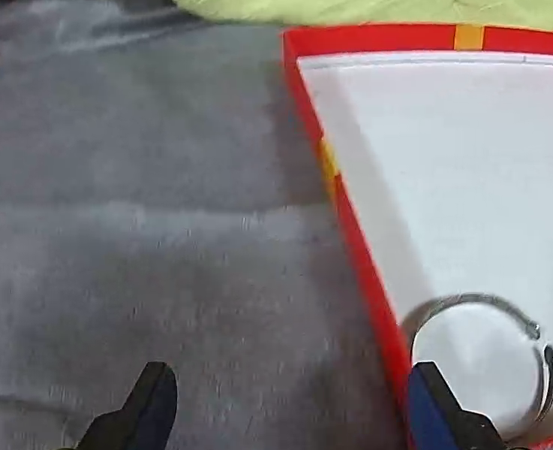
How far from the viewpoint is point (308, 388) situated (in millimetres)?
166

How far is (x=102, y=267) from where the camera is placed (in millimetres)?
206

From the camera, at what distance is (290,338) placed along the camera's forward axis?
0.594ft

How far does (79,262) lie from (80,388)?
0.066m

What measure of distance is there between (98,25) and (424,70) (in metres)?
0.302

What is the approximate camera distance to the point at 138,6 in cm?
38.5

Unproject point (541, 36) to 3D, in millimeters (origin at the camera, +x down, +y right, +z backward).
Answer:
(-157, 214, -309)

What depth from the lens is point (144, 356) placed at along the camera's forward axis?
0.176m

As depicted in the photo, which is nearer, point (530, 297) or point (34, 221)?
point (530, 297)

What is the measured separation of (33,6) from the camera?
38.1cm

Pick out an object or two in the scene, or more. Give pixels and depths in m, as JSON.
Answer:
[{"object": "white floor", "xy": [507, 182], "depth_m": 0.225}, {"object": "grey blanket", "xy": [4, 264], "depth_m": 0.208}, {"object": "grey blanket-covered bed", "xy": [26, 218], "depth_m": 0.228}]

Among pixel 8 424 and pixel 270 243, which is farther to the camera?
pixel 270 243

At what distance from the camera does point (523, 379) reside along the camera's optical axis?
0.512 feet

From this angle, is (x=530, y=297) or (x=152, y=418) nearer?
(x=152, y=418)

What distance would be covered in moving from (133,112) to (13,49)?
0.235 metres

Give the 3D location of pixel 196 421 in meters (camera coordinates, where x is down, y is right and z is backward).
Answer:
(0.072, -0.030, -0.157)

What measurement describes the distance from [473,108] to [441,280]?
139 millimetres

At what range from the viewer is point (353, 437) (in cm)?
15.1
